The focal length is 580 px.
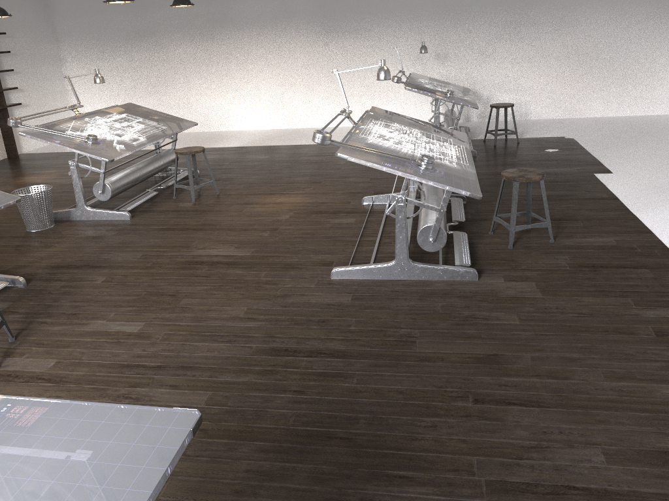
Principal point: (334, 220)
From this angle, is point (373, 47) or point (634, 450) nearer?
point (634, 450)

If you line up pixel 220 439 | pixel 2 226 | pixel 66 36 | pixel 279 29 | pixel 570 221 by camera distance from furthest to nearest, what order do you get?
pixel 66 36 → pixel 279 29 → pixel 2 226 → pixel 570 221 → pixel 220 439

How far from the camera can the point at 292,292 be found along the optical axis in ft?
12.5

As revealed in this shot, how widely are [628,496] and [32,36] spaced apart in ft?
35.3

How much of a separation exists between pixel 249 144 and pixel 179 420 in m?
7.87

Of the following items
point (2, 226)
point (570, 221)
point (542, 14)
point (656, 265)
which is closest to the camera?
point (656, 265)

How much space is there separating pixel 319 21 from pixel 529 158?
4499 mm

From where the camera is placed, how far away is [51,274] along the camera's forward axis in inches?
172

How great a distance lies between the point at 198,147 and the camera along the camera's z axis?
6.14 metres

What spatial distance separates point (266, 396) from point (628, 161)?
17.8ft

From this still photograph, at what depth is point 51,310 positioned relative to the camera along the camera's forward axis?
149 inches

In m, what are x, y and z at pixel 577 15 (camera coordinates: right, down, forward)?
(3.74, -3.14, 8.89)

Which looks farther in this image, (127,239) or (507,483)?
(127,239)

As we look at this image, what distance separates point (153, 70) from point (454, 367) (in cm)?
903

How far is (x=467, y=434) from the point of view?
239cm

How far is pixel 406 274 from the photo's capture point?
385 cm

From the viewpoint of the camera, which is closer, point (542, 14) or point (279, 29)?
point (542, 14)

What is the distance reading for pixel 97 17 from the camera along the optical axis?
33.4ft

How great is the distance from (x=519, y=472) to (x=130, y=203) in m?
4.71

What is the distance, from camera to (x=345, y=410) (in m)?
2.59

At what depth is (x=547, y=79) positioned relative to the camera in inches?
364

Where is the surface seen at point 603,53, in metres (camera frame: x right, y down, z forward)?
(4.18, -2.59, 8.99)

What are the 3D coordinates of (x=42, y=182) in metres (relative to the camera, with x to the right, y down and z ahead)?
(-3.70, -0.47, 7.35)
